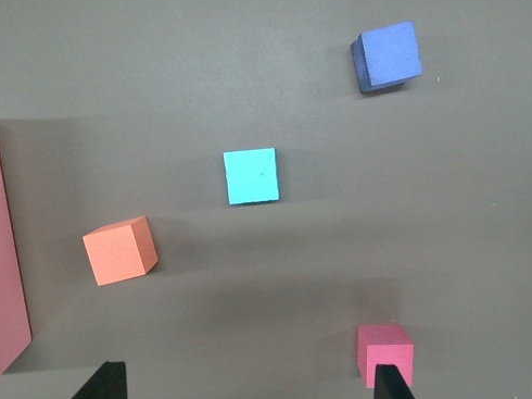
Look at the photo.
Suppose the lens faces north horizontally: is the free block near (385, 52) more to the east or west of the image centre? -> East.
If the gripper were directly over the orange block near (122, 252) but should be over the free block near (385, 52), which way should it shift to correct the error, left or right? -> Right.
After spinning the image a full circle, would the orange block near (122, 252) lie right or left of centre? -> Left.
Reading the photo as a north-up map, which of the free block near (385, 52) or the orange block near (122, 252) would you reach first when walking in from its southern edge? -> The orange block.
